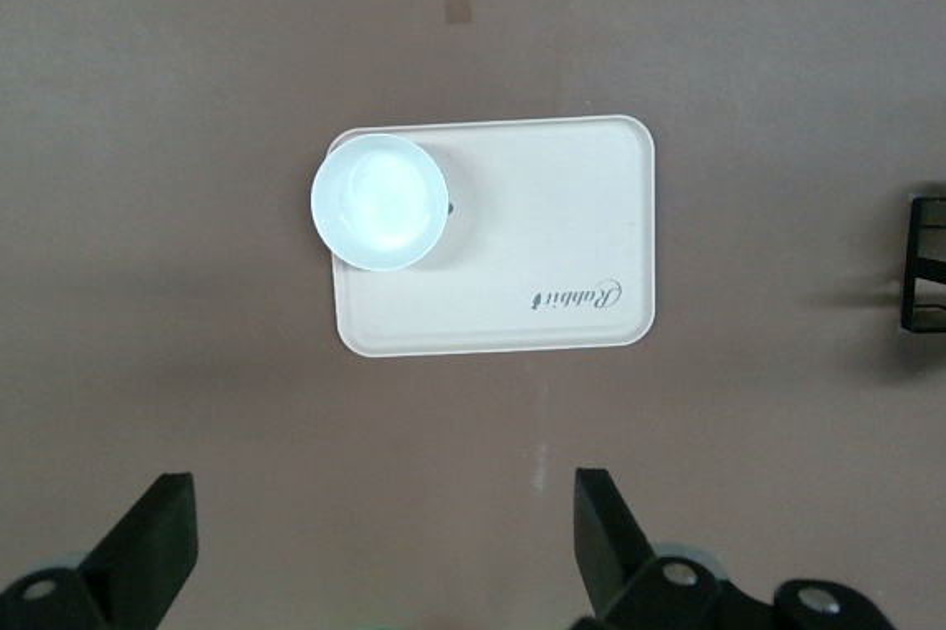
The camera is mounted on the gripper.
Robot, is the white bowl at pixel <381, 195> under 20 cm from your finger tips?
no

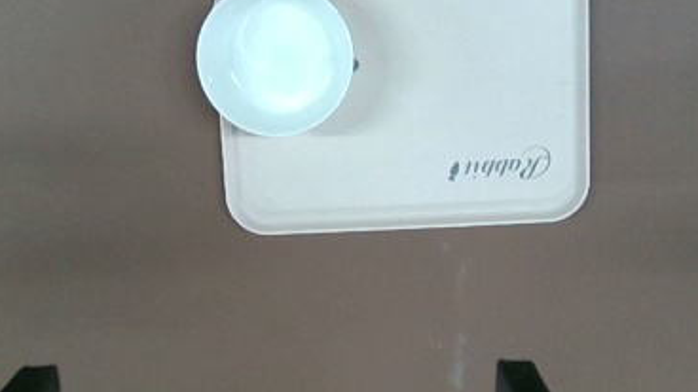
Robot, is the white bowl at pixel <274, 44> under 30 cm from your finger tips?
no

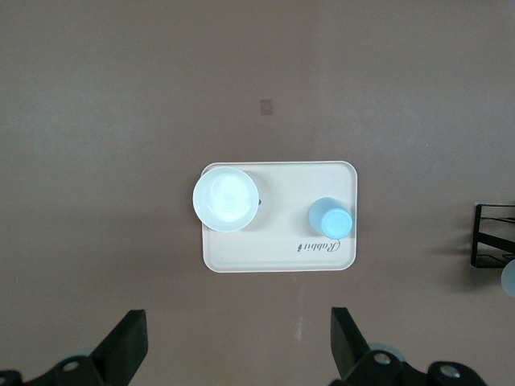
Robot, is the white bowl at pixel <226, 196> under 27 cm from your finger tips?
no

